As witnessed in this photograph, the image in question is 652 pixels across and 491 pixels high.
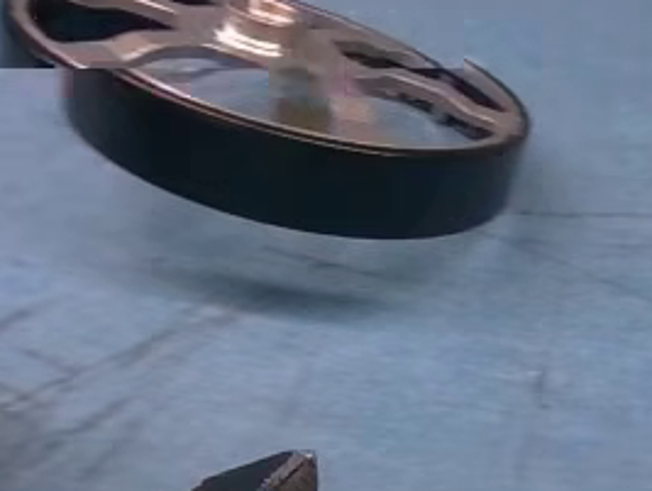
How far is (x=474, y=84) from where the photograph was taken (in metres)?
0.197

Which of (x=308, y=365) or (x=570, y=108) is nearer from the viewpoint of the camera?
(x=308, y=365)

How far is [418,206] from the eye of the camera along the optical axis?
162 millimetres

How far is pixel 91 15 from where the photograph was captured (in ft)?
0.584

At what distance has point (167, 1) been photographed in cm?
19.2

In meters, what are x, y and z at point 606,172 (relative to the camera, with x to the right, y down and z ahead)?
(0.063, -0.016, 0.213)

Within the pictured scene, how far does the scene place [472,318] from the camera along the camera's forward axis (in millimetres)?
175

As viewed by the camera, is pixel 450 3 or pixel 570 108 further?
pixel 450 3

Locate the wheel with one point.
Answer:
(264, 106)

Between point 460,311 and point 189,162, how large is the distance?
56 mm

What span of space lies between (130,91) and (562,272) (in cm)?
8.5

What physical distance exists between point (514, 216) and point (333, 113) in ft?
0.177

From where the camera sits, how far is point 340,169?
154 millimetres

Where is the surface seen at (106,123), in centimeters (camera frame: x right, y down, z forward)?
(-3.4, -1.9, 16.3)

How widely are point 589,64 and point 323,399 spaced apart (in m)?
0.137

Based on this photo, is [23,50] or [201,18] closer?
[23,50]

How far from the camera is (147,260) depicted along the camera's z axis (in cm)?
18.9

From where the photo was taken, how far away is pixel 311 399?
6.28 inches
